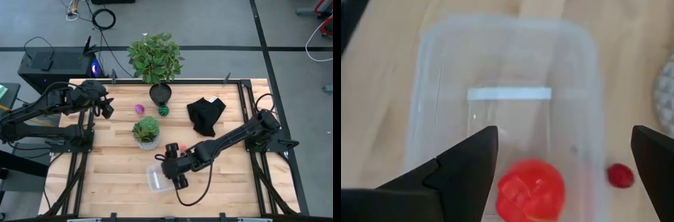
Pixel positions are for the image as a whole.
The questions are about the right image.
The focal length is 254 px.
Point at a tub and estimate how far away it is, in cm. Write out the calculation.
Position in the image: (505, 99)
Opposite edges: (410, 123), (603, 123)
Size in pixels = 603 − 410 = 193 px
Physical size ≈ 18.9 cm
Depth = focal length × physical size / size in pixels = 254 × 18.9 / 193 = 24.9 cm
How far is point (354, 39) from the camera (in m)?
0.251
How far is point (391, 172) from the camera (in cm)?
22.8
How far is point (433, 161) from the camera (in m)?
0.071
